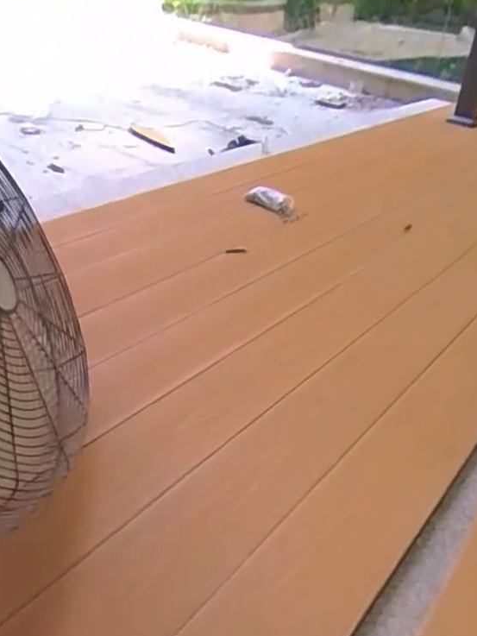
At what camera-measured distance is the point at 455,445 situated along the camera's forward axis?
2.794ft

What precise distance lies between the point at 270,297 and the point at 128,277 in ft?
1.034

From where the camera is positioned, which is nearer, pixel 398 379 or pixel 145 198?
pixel 398 379

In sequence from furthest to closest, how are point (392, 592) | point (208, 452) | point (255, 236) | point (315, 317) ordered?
point (255, 236) → point (315, 317) → point (208, 452) → point (392, 592)

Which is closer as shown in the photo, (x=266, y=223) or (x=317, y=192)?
(x=266, y=223)

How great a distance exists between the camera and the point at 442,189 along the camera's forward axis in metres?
1.742

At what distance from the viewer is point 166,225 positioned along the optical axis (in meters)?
1.509

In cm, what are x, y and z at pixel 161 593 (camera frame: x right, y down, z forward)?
(-8.7, 31.7, 61.7)

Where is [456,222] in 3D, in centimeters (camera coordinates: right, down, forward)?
(64.2, -28.1, 154.7)

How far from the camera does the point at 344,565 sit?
2.146ft

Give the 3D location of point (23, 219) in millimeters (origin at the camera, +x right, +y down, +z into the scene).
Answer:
(-316, -145, 843)

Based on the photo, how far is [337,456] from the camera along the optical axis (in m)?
0.794

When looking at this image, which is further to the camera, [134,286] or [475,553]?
[134,286]

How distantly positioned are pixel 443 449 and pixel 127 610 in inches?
20.90

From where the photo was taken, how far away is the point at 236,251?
138.3 centimetres

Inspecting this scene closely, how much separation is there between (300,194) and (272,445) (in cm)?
105.0

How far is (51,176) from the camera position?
199.0 centimetres

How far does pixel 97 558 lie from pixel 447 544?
1.491 feet

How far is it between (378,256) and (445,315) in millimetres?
299

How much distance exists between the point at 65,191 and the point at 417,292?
1.275 metres

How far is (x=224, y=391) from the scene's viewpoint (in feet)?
3.021

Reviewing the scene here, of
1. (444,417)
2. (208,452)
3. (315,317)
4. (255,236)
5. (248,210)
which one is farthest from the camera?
(248,210)

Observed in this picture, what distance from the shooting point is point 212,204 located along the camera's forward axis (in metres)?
1.638
